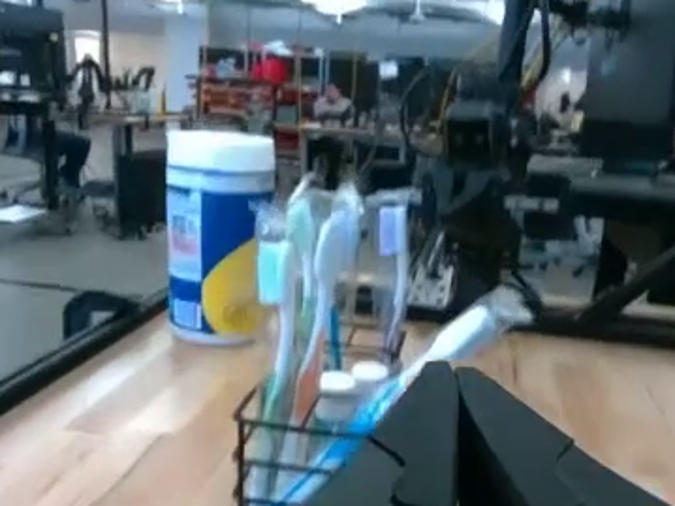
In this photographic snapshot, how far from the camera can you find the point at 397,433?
7.5cm

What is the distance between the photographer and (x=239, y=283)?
1.747 ft

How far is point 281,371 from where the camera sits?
0.29m

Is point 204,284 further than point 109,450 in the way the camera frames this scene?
Yes

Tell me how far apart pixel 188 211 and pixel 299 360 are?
272 mm

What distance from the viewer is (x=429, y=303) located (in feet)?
2.00

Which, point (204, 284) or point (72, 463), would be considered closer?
point (72, 463)

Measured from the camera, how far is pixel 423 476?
0.209 feet

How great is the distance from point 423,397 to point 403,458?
20mm

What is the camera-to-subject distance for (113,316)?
0.56 meters

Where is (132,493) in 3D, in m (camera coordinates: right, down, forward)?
(-0.114, 0.136, 0.346)

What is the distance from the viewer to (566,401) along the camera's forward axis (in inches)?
17.83

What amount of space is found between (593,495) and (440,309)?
555mm

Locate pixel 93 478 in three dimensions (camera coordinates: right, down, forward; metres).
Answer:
(-0.140, 0.130, 0.358)

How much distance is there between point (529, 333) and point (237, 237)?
0.29m

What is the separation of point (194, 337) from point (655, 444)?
0.38m

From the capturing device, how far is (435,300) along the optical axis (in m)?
0.61

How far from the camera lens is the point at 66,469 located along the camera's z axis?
36.5 centimetres

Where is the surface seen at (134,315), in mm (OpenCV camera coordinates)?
(-182, 57, 567)
